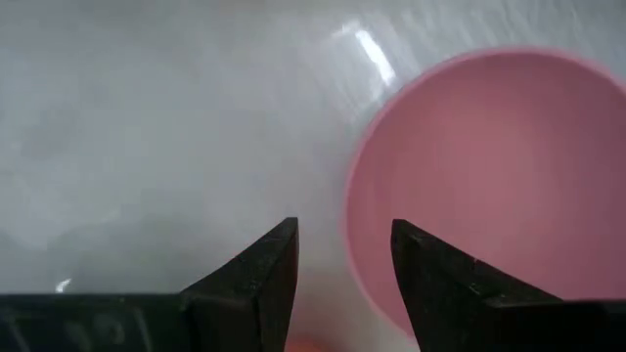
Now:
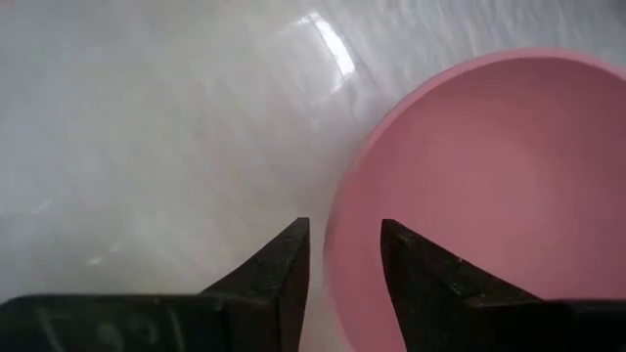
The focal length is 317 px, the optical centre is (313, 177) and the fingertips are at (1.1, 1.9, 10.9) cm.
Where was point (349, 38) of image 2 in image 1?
[388, 46]
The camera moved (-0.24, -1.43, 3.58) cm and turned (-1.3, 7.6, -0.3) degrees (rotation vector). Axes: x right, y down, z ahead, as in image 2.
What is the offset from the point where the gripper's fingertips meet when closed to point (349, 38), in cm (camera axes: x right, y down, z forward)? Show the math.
Same point in image 1: (388, 46)
Lens distortion: small
With the camera's turn undone = (388, 46) rotated by (1.3, -7.6, 0.3) degrees = (346, 41)
Parallax in x = 346 - 349 = -3 px, too small to triangulate
Depth by eye ~ 18.3 cm
Right of the camera = (x - centre x) * depth / focal length = (349 - 313) * 18.3 / 317 = 2.1 cm
Down from the camera = (y - centre y) * depth / focal length = (38 - 177) * 18.3 / 317 = -8.0 cm
Offset = (right, down, depth) - fingertips = (2.1, -8.0, 18.3) - (1.1, 1.9, 10.9) = (1.0, -9.9, 7.4) cm
Between the fingers? no
